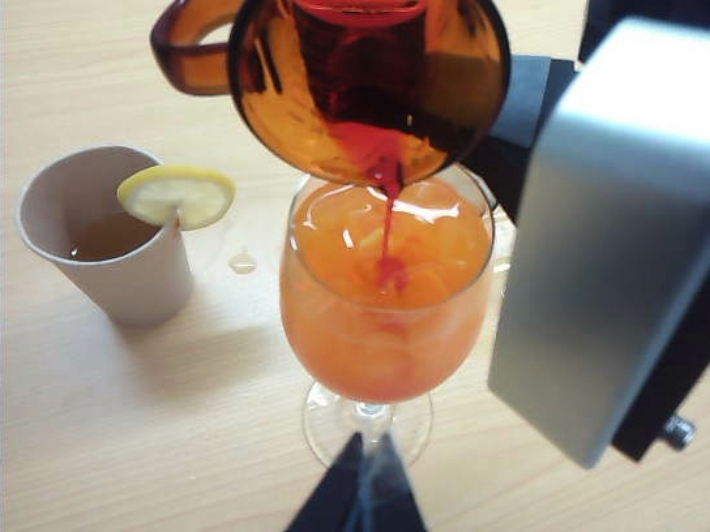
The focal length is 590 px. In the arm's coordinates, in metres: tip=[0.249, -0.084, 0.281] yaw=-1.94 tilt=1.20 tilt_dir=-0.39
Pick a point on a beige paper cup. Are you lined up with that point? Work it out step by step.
Beige paper cup: pixel (112, 232)
Going straight down, the gripper lands: below the image
Gap right in the image: about -0.168 m
Gap up in the image: about 0.185 m
Image right, in the arm's axes = (cos(yaw), sin(yaw)) = (cos(-1.94), sin(-1.94)) = (-0.361, -0.933)
Image up, in the arm's axes = (-sin(yaw), cos(yaw)) = (0.933, -0.361)
Move = gap right * image right + gap up * image up = -0.168 * (-0.361, -0.933) + 0.185 * (0.933, -0.361) = (0.233, 0.090) m
Goal = tip + move = (0.249, -0.084) + (0.233, 0.090) = (0.482, 0.006) m
Length of the move = sqrt(0.233^2 + 0.090^2) = 0.250 m
Lined up (within 0.02 m)? 0.250 >= 0.02, so no
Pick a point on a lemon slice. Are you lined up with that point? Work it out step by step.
Lemon slice: pixel (176, 194)
Going straight down, the gripper lands: below the image
Gap right in the image: about -0.110 m
Gap up in the image: about 0.164 m
Image right, in the arm's axes = (cos(yaw), sin(yaw)) = (cos(-1.94), sin(-1.94)) = (-0.361, -0.933)
Image up, in the arm's axes = (-sin(yaw), cos(yaw)) = (0.933, -0.361)
Move = gap right * image right + gap up * image up = -0.110 * (-0.361, -0.933) + 0.164 * (0.933, -0.361) = (0.193, 0.043) m
Goal = tip + move = (0.249, -0.084) + (0.193, 0.043) = (0.442, -0.041) m
Length of the move = sqrt(0.193^2 + 0.043^2) = 0.198 m
Lined up (within 0.02 m)? 0.198 >= 0.02, so no
